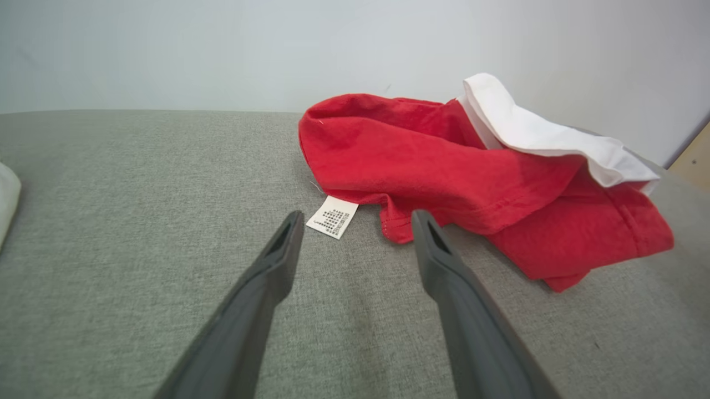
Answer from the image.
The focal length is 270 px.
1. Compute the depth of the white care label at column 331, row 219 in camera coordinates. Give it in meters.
0.187m
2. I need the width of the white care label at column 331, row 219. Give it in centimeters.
2.3cm
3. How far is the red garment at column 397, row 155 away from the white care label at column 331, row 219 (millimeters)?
63mm
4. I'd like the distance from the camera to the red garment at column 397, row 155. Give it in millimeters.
186mm
